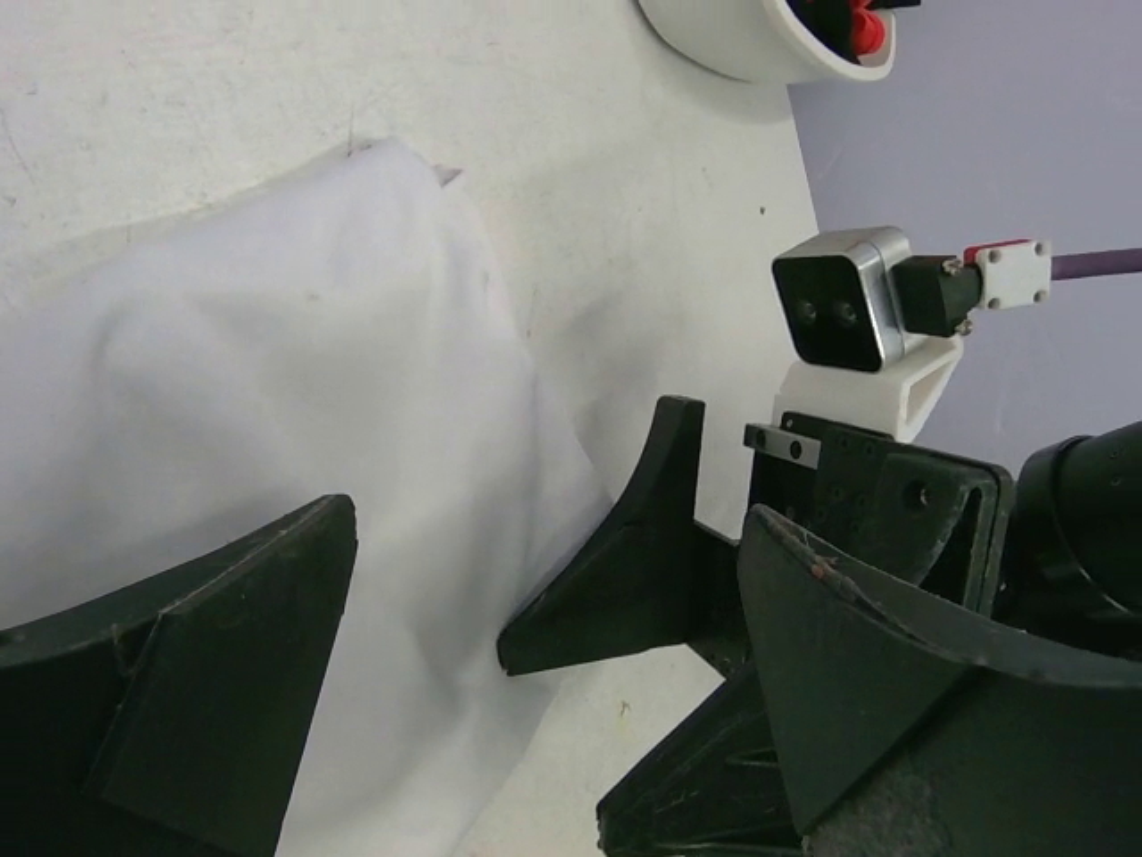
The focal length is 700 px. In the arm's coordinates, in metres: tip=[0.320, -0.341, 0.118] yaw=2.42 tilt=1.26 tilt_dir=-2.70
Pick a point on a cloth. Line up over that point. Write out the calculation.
Cloth: at (311, 343)
Spot straight below the gripper: (295, 526)
Error right in the image ~ -0.002 m
Error up in the image ~ 0.055 m
Image right, in the arm's axes = (cos(yaw), sin(yaw)) = (cos(2.42), sin(2.42)) = (-0.751, 0.661)
Image up, in the arm's axes = (-sin(yaw), cos(yaw)) = (-0.661, -0.751)
Move = error right * image right + error up * image up = -0.002 * (-0.751, 0.661) + 0.055 * (-0.661, -0.751) = (-0.035, -0.043) m
New position = tip + move = (0.320, -0.341) + (-0.035, -0.043) = (0.285, -0.384) m
Length of the move = sqrt((-0.035)**2 + (-0.043)**2) = 0.055 m
Lined up before the move (within 0.02 m)? 0.055 >= 0.02, so no
